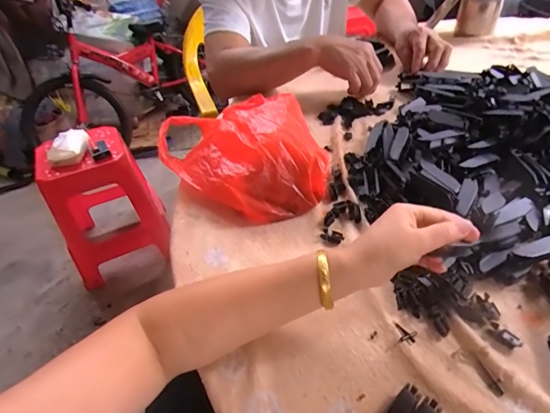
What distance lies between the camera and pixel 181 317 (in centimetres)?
31.9

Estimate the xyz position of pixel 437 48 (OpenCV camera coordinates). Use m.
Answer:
(0.310, -0.299, 0.671)

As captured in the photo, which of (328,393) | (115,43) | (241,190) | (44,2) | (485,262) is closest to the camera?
(328,393)

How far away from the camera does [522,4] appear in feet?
5.100

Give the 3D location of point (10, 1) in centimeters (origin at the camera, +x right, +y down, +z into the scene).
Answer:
(-88.8, -68.8, 129.4)

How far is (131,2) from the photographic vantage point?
1889mm

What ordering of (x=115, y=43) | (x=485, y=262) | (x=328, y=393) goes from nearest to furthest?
1. (x=328, y=393)
2. (x=485, y=262)
3. (x=115, y=43)

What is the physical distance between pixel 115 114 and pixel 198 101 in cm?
67.2

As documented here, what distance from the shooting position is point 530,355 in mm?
316

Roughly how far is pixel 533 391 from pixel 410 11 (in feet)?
2.849

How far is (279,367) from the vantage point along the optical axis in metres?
0.340

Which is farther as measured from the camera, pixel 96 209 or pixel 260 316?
pixel 96 209

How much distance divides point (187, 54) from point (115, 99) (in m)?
0.522

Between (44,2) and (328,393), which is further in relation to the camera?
(44,2)

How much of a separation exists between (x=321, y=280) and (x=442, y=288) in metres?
0.145

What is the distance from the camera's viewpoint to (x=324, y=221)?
0.456 meters

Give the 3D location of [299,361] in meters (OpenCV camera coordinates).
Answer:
(0.024, 0.150, 0.342)

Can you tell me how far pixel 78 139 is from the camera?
1187 millimetres

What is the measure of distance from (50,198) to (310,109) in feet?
2.889

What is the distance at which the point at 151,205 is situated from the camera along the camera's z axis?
1.310 metres

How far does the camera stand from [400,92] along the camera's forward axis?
2.220 feet

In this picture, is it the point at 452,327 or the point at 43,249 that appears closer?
the point at 452,327

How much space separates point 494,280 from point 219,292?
0.291 metres
